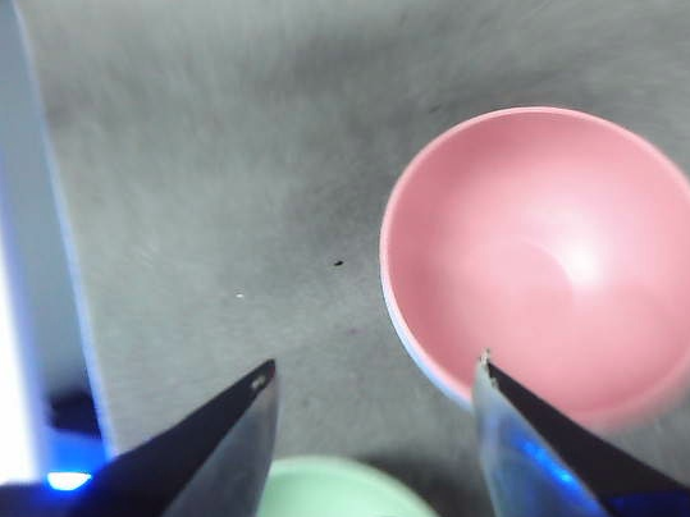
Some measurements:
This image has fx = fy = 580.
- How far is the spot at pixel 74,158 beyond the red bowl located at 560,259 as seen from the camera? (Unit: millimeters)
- roughly 51 mm
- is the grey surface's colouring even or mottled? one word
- mottled
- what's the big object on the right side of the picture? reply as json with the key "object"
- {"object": "bowl"}
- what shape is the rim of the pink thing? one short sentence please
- its rim is round.
